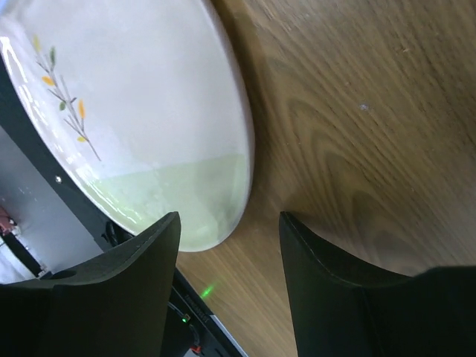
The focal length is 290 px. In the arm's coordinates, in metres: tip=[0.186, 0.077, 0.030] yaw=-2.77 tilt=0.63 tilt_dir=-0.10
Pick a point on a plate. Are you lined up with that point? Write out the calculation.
Plate: pixel (128, 85)
Spot straight below the gripper: (236, 210)
Gap right in the image ≈ -0.071 m
Gap up in the image ≈ 0.055 m
Image right, in the arm's axes = (cos(yaw), sin(yaw)) = (cos(-2.77), sin(-2.77)) = (-0.932, -0.363)
Image up, in the arm's axes = (-sin(yaw), cos(yaw)) = (0.363, -0.932)
Move = gap right × image right + gap up × image up = -0.071 × (-0.932, -0.363) + 0.055 × (0.363, -0.932) = (0.086, -0.025) m
New position = tip + move = (0.186, 0.077) + (0.086, -0.025) = (0.272, 0.052) m
Distance to move = √(0.086² + (-0.025)²) = 0.090 m
Lined up (within 0.02 m)? 0.090 ≥ 0.02, so no
